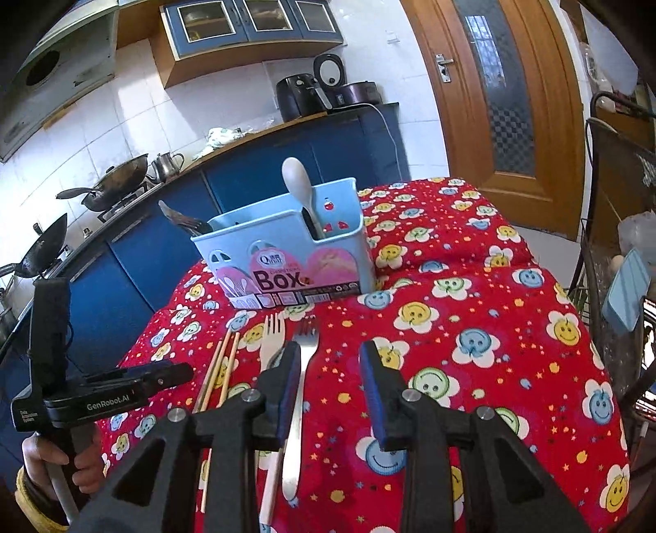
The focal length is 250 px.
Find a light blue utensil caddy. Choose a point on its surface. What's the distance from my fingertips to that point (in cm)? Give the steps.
Where the fingertips would meet: pixel (331, 354), depth ≈ 12.9 cm
Light blue utensil caddy: pixel (256, 230), depth ≈ 22.7 cm
Forward = object depth − fingertip depth = 22.7 − 12.9 = 9.8 cm
Right of the fingertips ≈ -7.0 cm
Down from the fingertips ≈ -8.8 cm
Total distance = √(forward² + right² + down²) = √(9.8² + (-7.0)² + (-8.8)²) = 14.9 cm
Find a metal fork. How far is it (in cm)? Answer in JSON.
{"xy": [306, 335], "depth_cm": 22.5}
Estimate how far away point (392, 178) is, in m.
1.393
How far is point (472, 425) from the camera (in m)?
0.063
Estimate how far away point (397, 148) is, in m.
1.359
